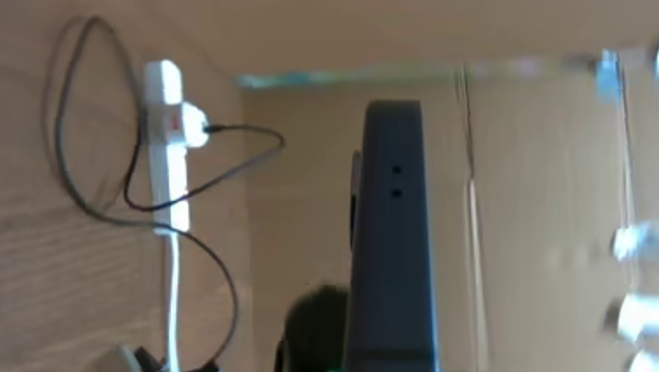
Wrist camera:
proximity winner the spot at (156, 23) vs the spot at (619, 63) = the spot at (156, 23)
camera-to-spot at (302, 158) distance = 45 in
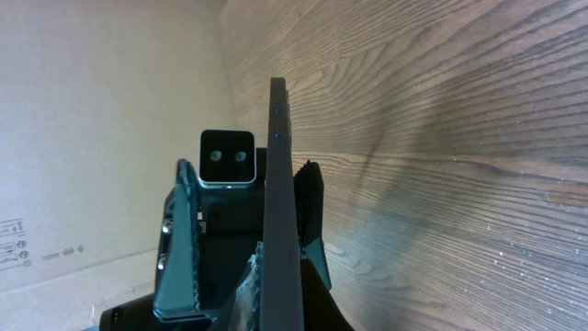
proximity winner the spot at (389, 219) vs the spot at (491, 92) = the spot at (491, 92)
camera-to-spot at (345, 179) distance = 17 in
